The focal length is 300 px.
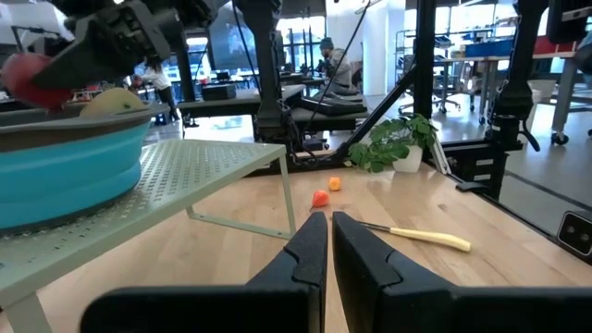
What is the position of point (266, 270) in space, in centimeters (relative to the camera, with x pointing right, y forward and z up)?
(-0.7, 6.4, -2.2)

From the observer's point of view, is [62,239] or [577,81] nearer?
[62,239]

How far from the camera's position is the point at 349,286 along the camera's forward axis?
3.22 inches

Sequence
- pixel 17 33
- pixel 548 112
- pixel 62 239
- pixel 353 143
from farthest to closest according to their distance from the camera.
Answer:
pixel 17 33 → pixel 548 112 → pixel 353 143 → pixel 62 239

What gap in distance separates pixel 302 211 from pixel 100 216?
36.2 cm

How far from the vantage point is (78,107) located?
29.5 cm

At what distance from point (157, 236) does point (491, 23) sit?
17.940 ft

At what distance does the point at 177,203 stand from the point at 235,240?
9.15 inches

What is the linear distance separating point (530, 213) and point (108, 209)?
8.136ft

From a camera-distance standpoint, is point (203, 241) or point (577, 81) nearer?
point (203, 241)

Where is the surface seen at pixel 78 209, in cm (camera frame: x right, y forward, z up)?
(-17.1, 23.0, -3.1)

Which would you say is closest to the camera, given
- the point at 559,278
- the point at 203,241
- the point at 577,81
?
the point at 559,278

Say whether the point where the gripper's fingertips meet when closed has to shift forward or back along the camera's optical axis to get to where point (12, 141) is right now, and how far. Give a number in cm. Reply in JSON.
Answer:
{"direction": "forward", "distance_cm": 7.0}

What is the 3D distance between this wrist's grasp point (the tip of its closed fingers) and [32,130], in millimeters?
192

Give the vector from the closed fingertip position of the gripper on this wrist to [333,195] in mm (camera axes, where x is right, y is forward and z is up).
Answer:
(61, 503, -34)

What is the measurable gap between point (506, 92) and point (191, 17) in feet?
2.48

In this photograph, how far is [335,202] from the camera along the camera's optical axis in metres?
0.58

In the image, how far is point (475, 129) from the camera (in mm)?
3446

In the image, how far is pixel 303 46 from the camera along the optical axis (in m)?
4.29

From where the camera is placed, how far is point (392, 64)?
489.3 cm

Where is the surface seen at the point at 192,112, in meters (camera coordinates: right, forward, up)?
(-0.433, 1.226, 0.235)

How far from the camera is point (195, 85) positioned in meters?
1.29

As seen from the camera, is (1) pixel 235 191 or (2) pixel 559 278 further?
(1) pixel 235 191

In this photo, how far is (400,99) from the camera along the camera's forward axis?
0.74 m

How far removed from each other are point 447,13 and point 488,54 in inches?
57.82

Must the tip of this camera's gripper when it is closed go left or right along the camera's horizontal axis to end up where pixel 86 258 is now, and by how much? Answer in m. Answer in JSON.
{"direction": "left", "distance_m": 0.155}

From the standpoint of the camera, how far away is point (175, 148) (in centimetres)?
45.2
